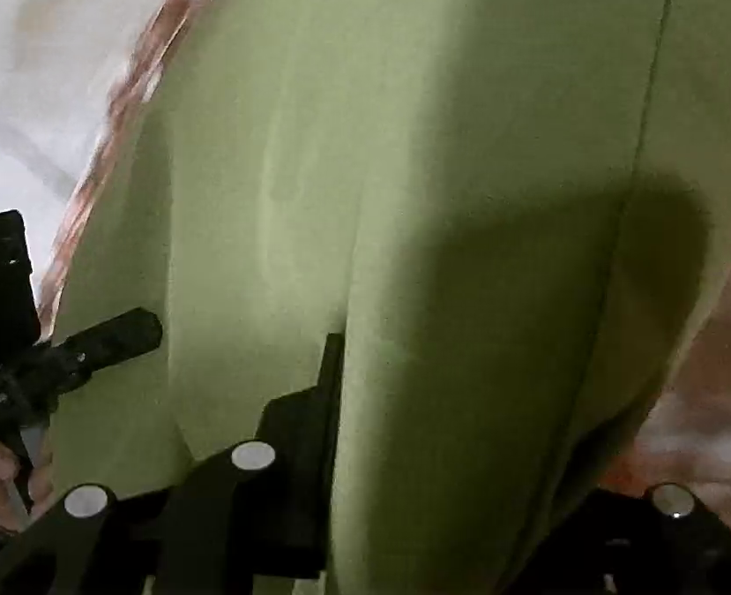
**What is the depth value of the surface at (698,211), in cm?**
about 6.5 cm

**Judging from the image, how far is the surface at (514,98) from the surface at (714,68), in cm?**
about 3.1 cm

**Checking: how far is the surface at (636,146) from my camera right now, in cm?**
about 6.3 cm

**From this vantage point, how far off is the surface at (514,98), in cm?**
about 6.7 cm

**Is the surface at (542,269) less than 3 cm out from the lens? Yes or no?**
no

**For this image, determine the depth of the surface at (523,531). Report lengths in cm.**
about 6.9 cm

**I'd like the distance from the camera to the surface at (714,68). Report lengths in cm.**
about 6.1 cm

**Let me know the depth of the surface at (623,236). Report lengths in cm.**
about 6.5 cm

